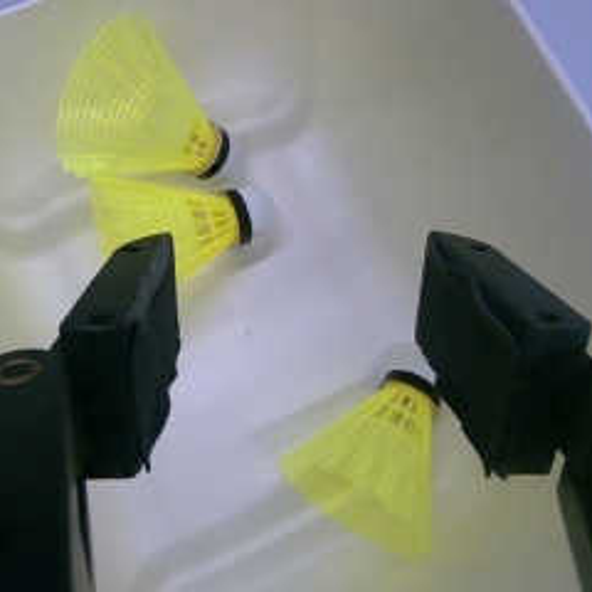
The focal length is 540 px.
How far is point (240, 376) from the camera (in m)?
0.251
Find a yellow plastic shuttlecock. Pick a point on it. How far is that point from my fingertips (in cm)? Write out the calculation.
Where the fingertips would meet: pixel (287, 273), depth ≈ 10.8 cm
Yellow plastic shuttlecock: pixel (210, 220), depth ≈ 23.3 cm
Forward = object depth − fingertip depth = 23.3 − 10.8 = 12.5 cm
Right of the fingertips ≈ -2.8 cm
Down from the fingertips ≈ -2.8 cm
Distance = √(forward² + right² + down²) = √(12.5² + (-2.8)² + (-2.8)²) = 13.1 cm
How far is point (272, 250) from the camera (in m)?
0.263
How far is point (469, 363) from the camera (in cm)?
9.0
